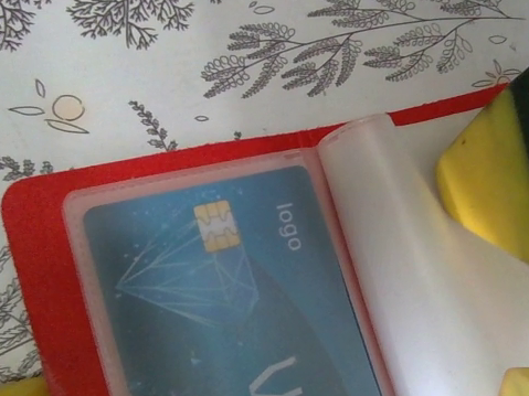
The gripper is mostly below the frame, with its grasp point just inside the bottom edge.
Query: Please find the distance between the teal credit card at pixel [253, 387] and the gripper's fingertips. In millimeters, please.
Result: 7
